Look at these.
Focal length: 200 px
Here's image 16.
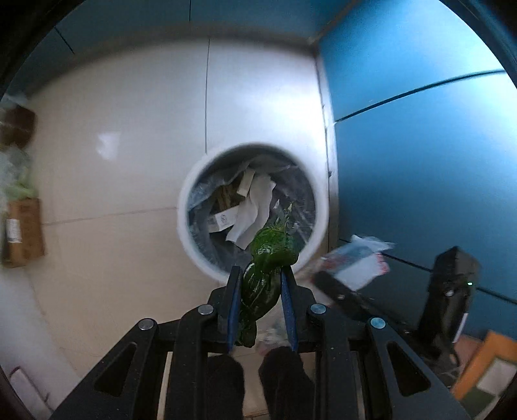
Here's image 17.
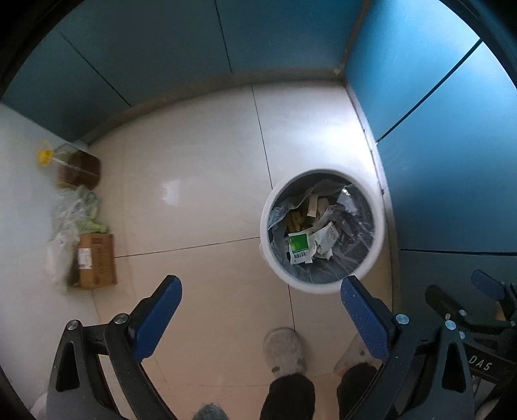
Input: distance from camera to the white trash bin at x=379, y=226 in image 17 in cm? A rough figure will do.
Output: 35 centimetres
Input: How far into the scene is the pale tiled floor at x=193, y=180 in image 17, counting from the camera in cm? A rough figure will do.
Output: 66 centimetres
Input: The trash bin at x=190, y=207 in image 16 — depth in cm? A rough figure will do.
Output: 32 centimetres
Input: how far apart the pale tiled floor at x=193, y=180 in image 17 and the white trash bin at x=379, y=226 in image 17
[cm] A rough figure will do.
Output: 60 centimetres
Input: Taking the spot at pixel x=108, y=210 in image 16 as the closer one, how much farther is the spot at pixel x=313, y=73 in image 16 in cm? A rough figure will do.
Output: 12 centimetres
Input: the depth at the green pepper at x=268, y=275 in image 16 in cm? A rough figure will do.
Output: 11 centimetres
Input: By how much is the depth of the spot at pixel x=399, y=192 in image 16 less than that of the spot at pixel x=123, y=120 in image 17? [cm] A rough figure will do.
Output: 34 centimetres
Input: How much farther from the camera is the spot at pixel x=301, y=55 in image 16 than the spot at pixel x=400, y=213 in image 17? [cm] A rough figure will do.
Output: 12 centimetres
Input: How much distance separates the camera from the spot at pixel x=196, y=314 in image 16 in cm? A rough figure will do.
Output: 7 centimetres
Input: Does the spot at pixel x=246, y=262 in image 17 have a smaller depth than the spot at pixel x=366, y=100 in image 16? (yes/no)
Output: no
